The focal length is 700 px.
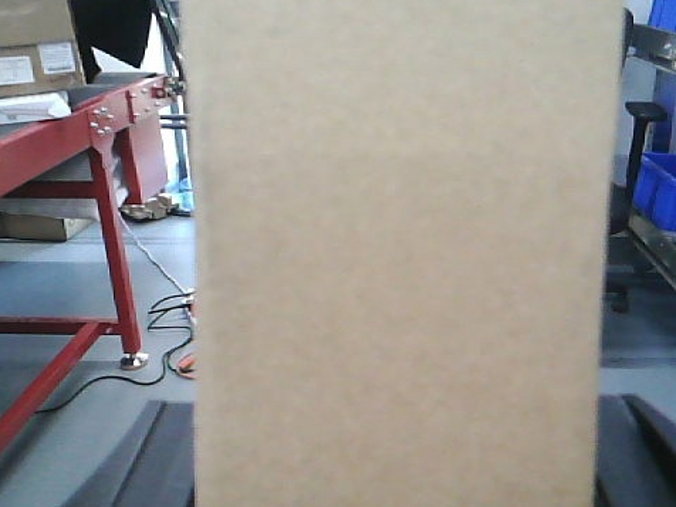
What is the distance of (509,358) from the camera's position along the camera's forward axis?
0.075m

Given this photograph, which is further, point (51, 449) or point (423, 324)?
point (51, 449)

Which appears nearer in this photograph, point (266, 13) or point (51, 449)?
point (266, 13)

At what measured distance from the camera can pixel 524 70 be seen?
7.1 centimetres

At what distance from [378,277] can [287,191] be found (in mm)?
13

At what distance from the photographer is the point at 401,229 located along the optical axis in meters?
0.073

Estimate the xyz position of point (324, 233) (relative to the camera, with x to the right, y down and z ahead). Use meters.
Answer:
(-0.001, -0.002, 0.073)

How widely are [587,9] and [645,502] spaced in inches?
2.15

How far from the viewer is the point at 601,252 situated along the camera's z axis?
0.074 m

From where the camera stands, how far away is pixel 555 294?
7.4 centimetres

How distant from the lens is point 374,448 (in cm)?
7.7

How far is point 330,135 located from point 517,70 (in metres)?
0.020

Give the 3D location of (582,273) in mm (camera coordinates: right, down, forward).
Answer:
(26, 2, 74)

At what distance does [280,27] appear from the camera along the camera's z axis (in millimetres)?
71

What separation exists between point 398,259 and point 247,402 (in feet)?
0.074

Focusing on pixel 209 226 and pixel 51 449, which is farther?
pixel 51 449

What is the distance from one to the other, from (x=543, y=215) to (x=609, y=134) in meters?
0.011

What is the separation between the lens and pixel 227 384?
0.076m

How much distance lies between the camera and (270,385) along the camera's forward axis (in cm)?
7.6

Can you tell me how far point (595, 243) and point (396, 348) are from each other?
2.4 centimetres

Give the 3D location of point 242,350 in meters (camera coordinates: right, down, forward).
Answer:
(-0.010, 0.010, 0.076)
